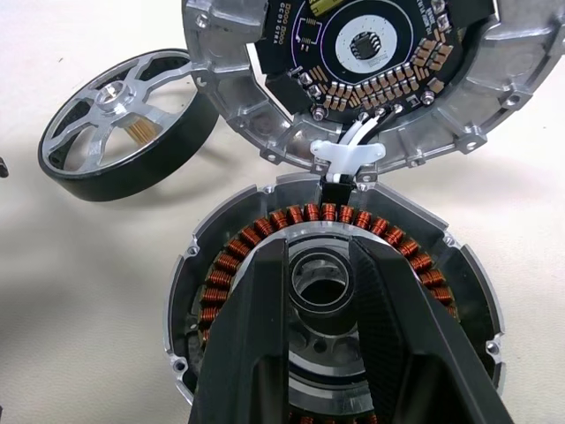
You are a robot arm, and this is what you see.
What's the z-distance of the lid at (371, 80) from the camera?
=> 0.097 m.
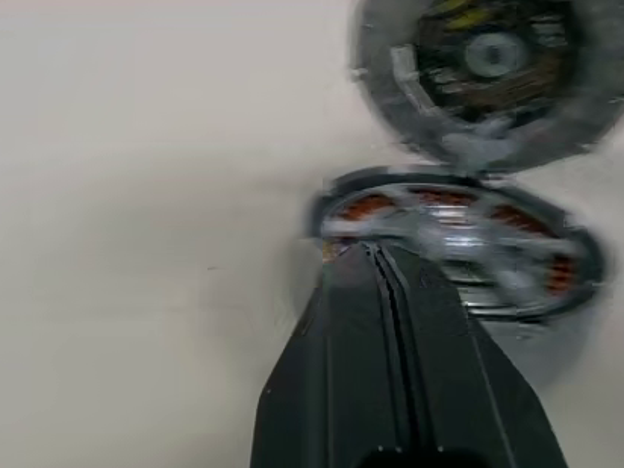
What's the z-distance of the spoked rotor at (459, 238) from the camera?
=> 0.178 m.
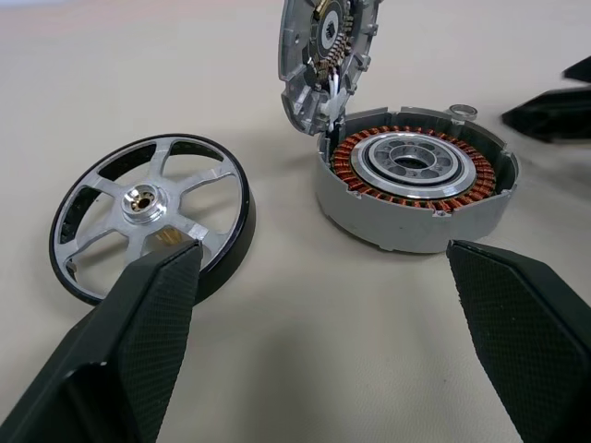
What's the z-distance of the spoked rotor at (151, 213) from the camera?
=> 0.139 m.
